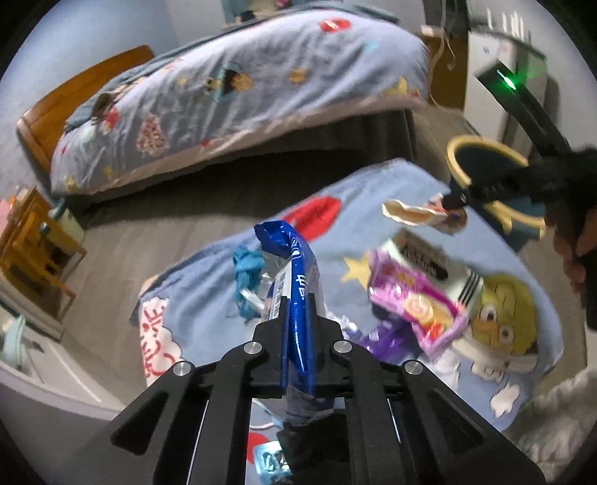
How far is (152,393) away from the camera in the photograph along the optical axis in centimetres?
5.0

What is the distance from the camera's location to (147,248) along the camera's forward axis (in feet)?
2.355

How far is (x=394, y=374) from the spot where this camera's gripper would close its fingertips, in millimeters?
72

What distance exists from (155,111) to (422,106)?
2.468 feet

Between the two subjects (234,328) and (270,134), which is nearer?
(234,328)

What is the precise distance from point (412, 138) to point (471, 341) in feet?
1.802

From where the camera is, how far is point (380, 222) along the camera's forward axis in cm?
30.0

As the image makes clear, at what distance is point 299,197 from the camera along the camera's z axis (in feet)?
2.338

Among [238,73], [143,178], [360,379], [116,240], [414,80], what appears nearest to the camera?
[360,379]

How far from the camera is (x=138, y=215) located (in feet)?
2.838

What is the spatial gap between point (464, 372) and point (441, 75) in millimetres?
1526

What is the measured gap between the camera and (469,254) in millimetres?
241

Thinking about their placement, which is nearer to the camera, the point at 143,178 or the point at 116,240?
the point at 143,178

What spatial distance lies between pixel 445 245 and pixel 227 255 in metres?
0.293

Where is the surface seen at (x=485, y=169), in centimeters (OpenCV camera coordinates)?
(43.9, -18.1, 38.2)

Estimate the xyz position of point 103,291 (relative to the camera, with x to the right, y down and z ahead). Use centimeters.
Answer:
(-75.4, 17.5, 63.9)

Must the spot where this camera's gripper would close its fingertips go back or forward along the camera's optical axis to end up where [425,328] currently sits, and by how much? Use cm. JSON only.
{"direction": "forward", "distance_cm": 3.9}

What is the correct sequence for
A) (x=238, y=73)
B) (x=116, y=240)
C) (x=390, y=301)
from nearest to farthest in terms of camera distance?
(x=390, y=301) → (x=238, y=73) → (x=116, y=240)

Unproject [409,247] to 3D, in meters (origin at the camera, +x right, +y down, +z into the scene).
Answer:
(0.129, 0.001, 0.246)

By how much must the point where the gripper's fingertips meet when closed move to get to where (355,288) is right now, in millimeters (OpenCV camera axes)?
(65, 13, 124)

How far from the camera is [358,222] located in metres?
0.307

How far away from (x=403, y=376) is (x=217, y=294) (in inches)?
9.96

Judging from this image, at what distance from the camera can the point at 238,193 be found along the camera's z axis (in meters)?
0.784

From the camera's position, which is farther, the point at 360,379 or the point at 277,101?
the point at 277,101

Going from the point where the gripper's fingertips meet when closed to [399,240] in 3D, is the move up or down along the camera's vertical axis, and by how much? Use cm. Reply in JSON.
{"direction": "up", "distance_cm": 4.2}

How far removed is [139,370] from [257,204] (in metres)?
0.630

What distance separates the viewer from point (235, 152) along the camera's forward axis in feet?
2.051
